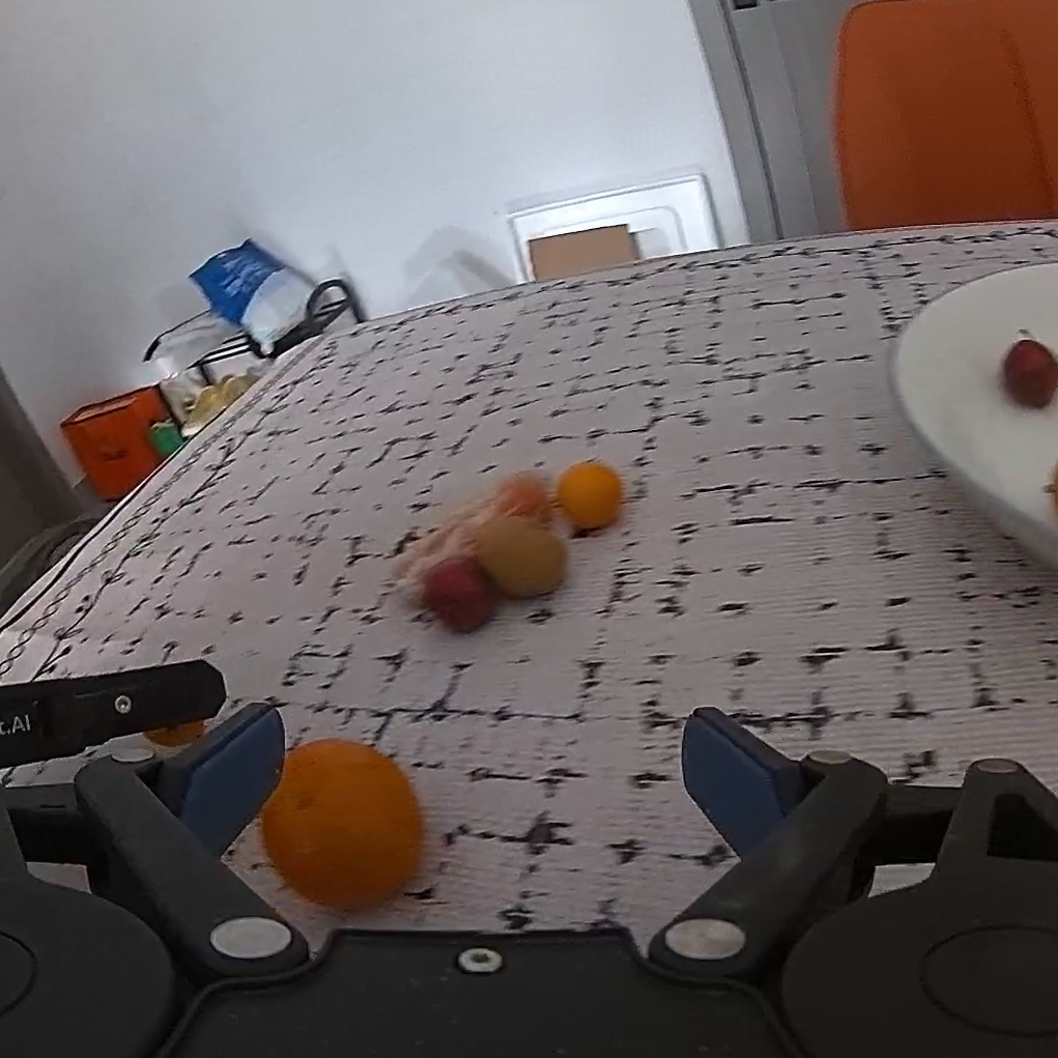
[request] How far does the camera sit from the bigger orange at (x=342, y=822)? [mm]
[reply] ~163 millimeters.
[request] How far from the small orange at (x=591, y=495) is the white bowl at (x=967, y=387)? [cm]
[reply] ~14.5 centimeters.
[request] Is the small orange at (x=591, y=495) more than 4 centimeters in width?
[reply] No.
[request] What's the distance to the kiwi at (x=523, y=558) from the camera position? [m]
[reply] ~0.245 meters.
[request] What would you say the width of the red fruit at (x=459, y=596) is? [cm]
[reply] ~2.5 centimeters.
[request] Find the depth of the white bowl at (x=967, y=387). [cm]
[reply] ~23.4 centimeters.
